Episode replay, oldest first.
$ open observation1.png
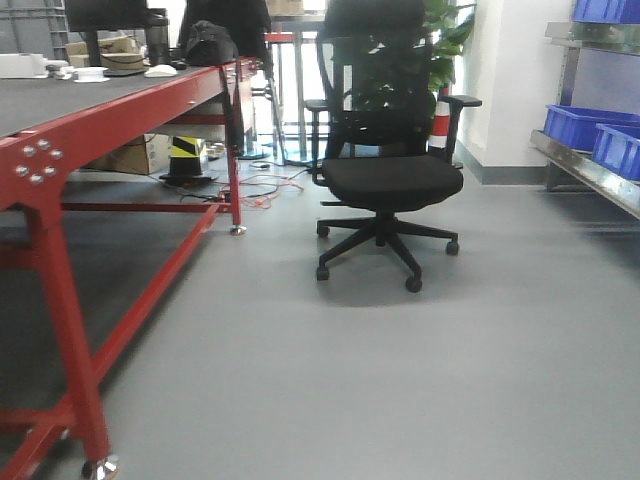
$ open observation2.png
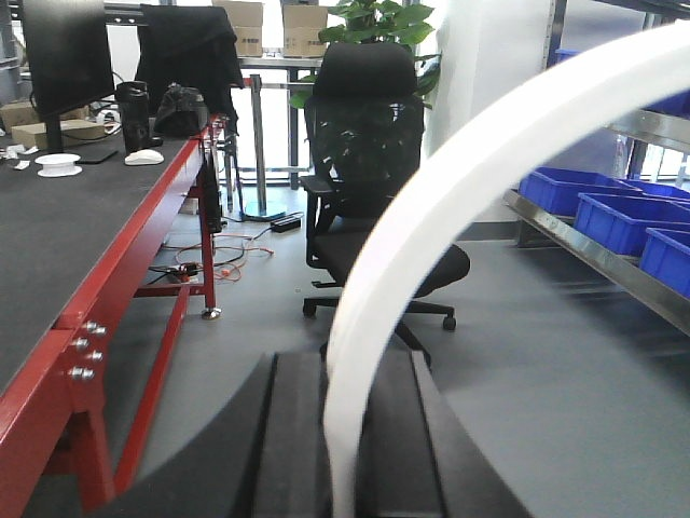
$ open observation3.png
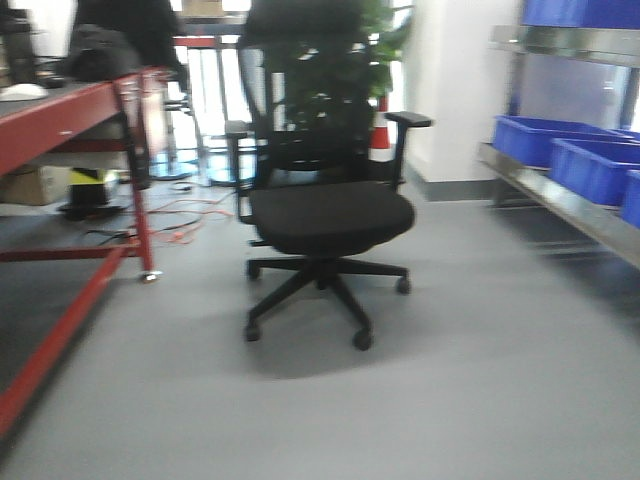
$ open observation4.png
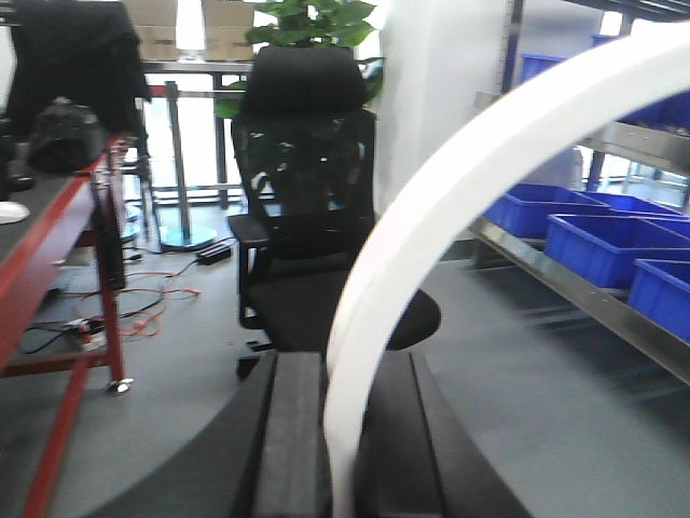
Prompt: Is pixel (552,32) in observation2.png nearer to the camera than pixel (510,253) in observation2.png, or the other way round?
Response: pixel (552,32) in observation2.png

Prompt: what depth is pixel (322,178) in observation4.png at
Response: About 171.9 cm from the camera.

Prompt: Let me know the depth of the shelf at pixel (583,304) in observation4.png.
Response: Its depth is about 180.1 cm.

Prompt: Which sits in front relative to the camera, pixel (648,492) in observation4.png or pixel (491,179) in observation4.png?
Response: The nearer one is pixel (491,179) in observation4.png.

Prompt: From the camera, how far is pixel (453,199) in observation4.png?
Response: The camera is 7.8 cm from pixel (453,199) in observation4.png.

